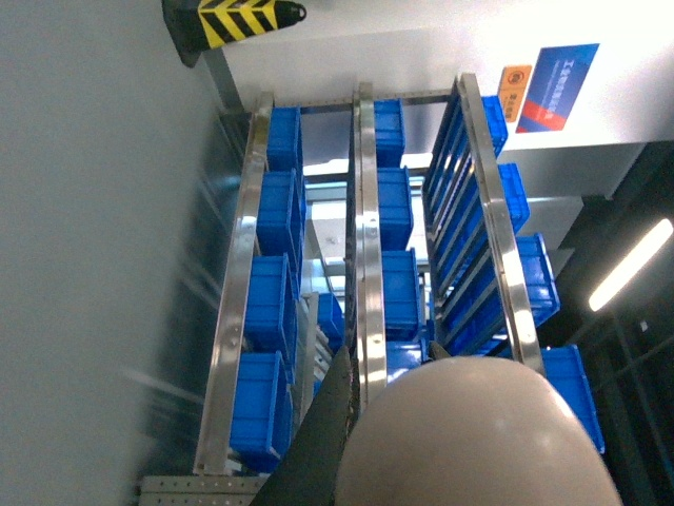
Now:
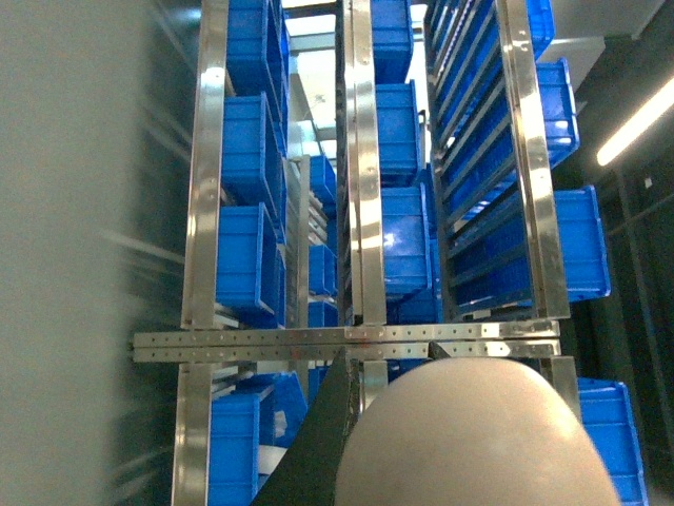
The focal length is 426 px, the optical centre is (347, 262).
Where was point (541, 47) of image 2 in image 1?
[520, 222]
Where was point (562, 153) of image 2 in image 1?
[546, 313]
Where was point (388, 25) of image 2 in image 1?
[391, 204]
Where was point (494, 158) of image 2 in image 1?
[487, 313]
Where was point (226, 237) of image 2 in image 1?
[244, 383]
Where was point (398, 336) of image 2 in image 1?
hidden
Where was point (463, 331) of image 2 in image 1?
hidden
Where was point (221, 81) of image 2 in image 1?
[251, 244]
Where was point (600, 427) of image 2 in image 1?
out of view
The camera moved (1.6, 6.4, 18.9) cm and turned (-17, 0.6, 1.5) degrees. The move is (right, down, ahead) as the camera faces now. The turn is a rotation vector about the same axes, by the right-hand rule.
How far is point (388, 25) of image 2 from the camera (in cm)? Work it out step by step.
Same point in image 1: (391, 204)
Lens distortion: small
With the camera's turn undone = (391, 204) rotated by (17, -0.6, -1.5) degrees = (387, 65)
Parallax in y = 65 − 25 = 40 px
Pixels from centre = 65 − 262 = -197 px
Depth = (focal length × move down − pixels from centre × move ahead) / parallax = (426 × 6.4 − (-197) × 18.9) / 40 = (2726.4 − (-3723.3)) / 40 = 6449.7 / 40 = 161.2 cm
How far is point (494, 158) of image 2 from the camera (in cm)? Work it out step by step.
Same point in image 1: (487, 313)
Lens distortion: small
With the camera's turn undone = (487, 313) rotated by (17, -0.6, -1.5) degrees = (483, 182)
Parallax in y = 182 − 158 = 24 px
Pixels from centre = 182 − 262 = -80 px
Depth = (focal length × move down − pixels from centre × move ahead) / parallax = (426 × 6.4 − (-80) × 18.9) / 24 = (2726.4 − (-1512)) / 24 = 4238.4 / 24 = 176.6 cm
